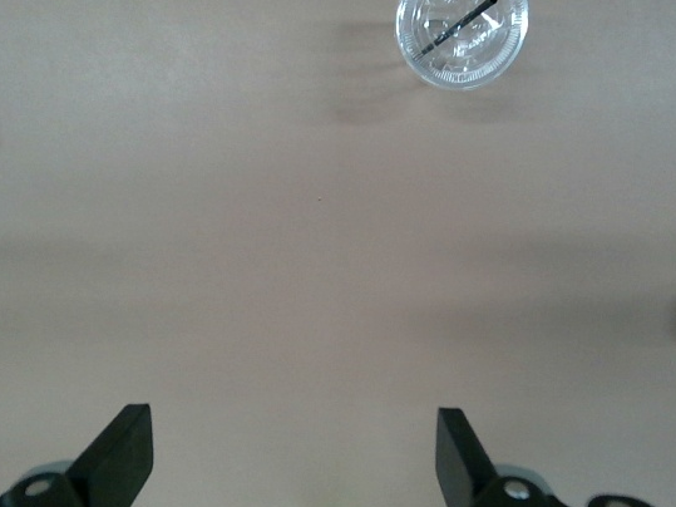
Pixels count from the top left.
<question>need distance the point at (x=99, y=404) to the point at (x=502, y=126)
Use centimeters.</question>
<answer>59.4</answer>
<question>need distance the point at (x=474, y=456) to the point at (x=593, y=30)
Use centimeters.</question>
<answer>51.1</answer>
<question>need distance the point at (x=654, y=496) to the point at (x=30, y=18)
Use centimeters.</question>
<answer>92.7</answer>
<question>I'd like the distance from the camera to the point at (x=654, y=496). Use centimeters.</question>
<answer>62.2</answer>
<question>Camera-to-point at (x=474, y=456) range? Use centimeters.</question>
<answer>12.0</answer>
<question>Estimate how far from the lens the point at (x=99, y=404) is. Use centimeters.</question>
<answer>62.2</answer>
<question>For this image, determine the depth of the point at (x=203, y=267). Use centimeters.</question>
<answer>56.8</answer>
